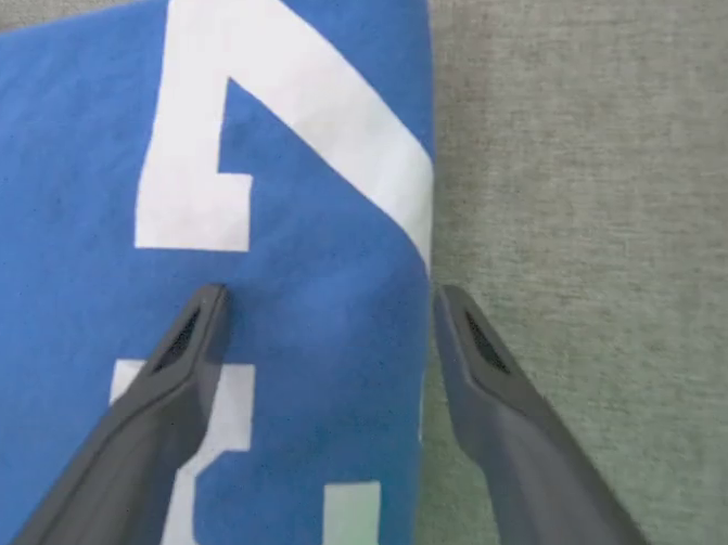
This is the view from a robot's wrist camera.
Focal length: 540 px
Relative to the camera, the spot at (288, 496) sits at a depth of 10.5 cm.
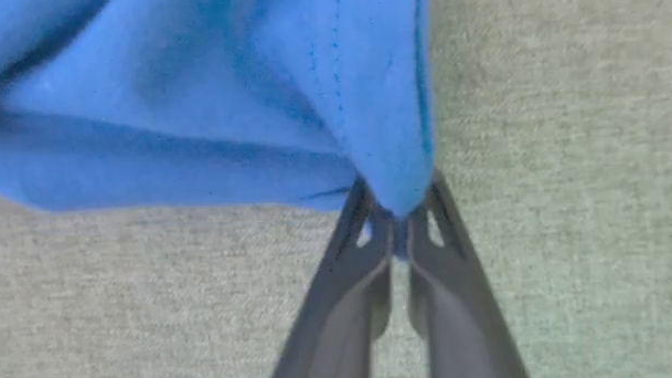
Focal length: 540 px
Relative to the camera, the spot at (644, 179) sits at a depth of 10.0 cm.
